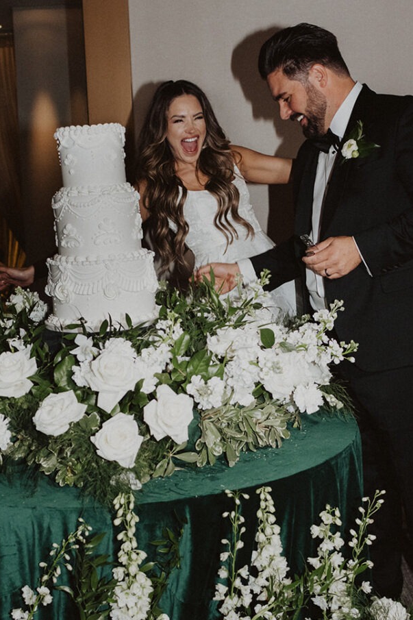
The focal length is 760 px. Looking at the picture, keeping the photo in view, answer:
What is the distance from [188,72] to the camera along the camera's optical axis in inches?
189

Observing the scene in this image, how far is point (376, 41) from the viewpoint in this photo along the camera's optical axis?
4818 mm

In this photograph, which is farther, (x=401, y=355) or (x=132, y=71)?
(x=132, y=71)

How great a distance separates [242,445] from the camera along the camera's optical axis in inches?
76.9

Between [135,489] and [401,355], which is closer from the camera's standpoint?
[135,489]

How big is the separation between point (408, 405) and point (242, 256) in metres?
1.43

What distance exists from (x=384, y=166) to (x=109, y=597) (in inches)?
61.0

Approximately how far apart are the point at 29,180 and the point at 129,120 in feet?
2.55

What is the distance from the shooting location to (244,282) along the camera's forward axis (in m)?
2.86

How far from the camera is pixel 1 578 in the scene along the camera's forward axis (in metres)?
1.79

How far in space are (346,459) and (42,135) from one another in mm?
3588

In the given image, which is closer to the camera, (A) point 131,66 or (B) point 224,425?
(B) point 224,425

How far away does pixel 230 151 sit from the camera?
3795mm

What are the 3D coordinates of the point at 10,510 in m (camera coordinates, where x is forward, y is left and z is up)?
(1.75, 0.46, -0.47)

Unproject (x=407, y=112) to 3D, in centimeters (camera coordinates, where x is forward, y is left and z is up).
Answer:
(242, -64, 63)

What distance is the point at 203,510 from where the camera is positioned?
5.87ft

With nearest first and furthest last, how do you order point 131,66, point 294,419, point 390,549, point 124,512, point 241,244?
1. point 124,512
2. point 294,419
3. point 390,549
4. point 241,244
5. point 131,66

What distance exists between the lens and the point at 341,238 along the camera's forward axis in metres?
2.36

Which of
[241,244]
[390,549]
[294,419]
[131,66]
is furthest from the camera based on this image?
[131,66]

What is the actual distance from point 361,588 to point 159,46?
12.2ft

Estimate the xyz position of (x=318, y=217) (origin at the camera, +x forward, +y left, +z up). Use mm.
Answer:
(2802, -410, 340)

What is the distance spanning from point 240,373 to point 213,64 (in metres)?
3.36

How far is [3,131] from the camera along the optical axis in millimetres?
4950
